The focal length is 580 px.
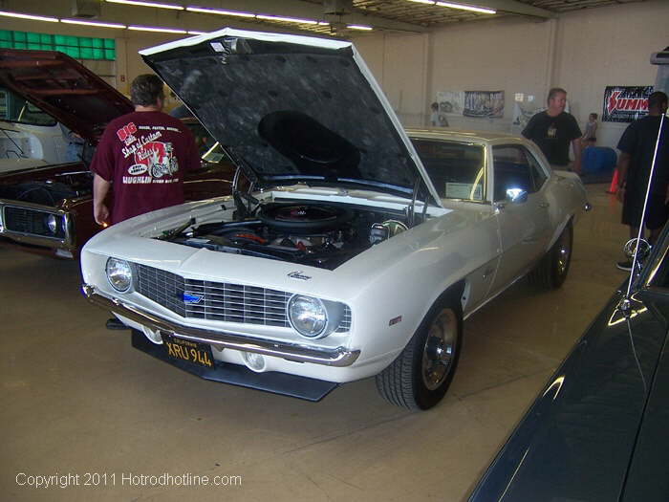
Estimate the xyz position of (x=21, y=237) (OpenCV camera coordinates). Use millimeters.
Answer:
(-2415, -103, 4496)

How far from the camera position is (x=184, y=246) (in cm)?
283

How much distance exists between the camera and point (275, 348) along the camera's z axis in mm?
2348

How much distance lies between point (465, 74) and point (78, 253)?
625 inches

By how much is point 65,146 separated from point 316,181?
13.2 ft

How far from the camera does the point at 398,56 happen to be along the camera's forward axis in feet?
66.5

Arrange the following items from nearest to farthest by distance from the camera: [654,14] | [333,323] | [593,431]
[593,431], [333,323], [654,14]

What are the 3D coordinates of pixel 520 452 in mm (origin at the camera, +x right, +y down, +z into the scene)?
(428, 465, 1343)

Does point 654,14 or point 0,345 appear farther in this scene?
point 654,14

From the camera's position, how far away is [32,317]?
4223 mm

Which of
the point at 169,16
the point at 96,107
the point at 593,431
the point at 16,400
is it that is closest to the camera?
the point at 593,431

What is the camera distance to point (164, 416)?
9.57 feet

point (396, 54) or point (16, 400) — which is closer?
point (16, 400)

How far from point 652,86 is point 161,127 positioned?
1311 cm

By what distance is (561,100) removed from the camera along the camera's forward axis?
608 centimetres

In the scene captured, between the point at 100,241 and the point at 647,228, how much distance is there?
4923 millimetres

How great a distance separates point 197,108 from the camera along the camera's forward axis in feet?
11.4

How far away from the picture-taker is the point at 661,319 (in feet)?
6.17

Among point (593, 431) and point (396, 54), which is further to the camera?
point (396, 54)

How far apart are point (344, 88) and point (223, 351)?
135 cm

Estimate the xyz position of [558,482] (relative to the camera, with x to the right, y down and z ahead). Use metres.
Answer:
(0.46, 0.48, 1.21)

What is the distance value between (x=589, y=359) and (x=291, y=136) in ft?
7.43

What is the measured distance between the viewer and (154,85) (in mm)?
3629
